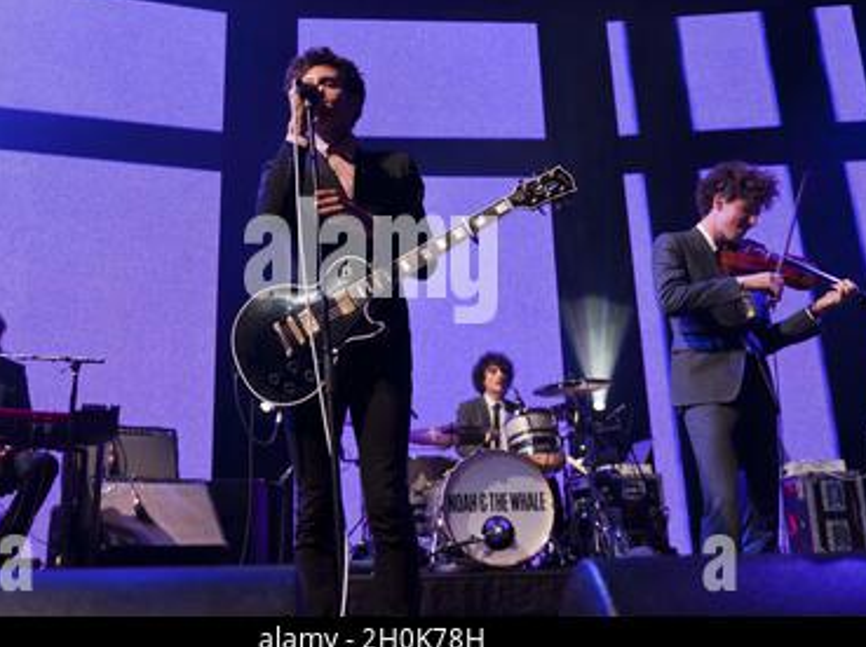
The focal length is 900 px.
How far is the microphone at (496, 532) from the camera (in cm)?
470.7
